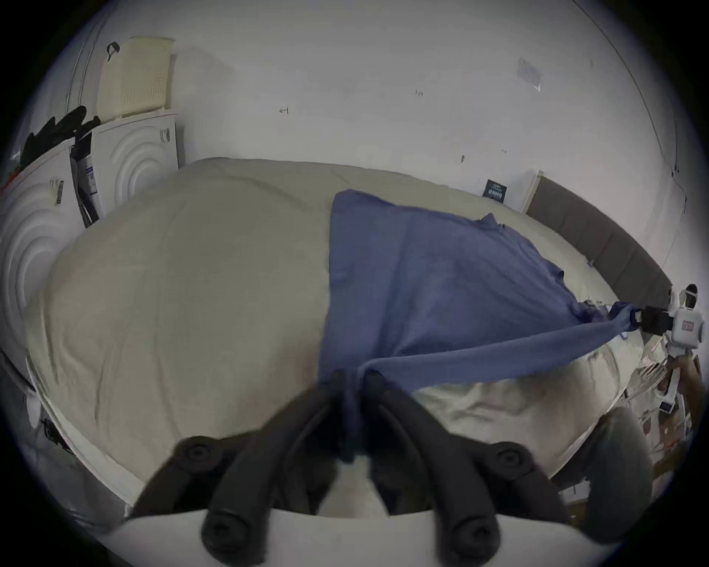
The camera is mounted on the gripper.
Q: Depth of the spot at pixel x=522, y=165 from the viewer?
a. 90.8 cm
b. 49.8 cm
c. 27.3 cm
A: a
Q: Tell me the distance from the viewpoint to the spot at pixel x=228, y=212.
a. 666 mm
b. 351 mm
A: b
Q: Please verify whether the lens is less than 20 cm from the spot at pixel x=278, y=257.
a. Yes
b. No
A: b
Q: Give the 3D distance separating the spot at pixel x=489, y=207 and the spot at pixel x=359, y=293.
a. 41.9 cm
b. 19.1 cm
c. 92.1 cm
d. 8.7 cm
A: c
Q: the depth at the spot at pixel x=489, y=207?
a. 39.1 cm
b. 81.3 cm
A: b
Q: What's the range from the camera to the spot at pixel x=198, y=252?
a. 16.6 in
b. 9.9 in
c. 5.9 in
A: b
